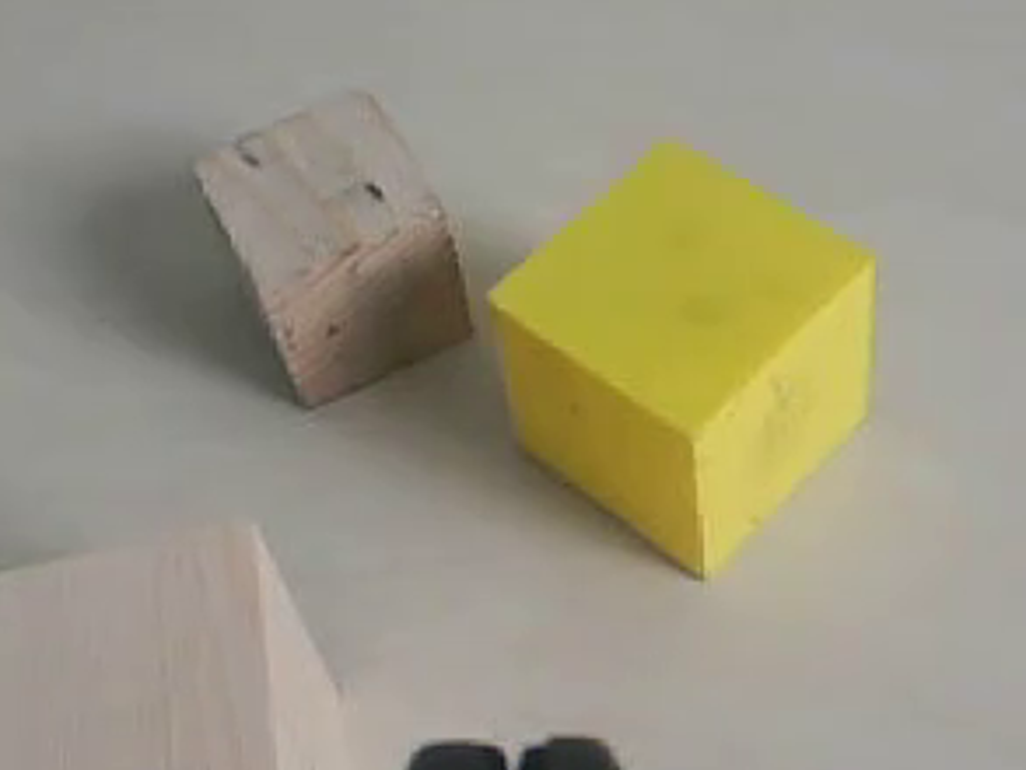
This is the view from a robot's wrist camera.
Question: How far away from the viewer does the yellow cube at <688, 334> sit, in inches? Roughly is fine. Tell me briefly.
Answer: The distance from the camera to the yellow cube at <688, 334> is 14 in.

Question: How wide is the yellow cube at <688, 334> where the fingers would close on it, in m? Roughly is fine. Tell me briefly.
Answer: The span of the yellow cube at <688, 334> from edge to edge is 0.08 m.

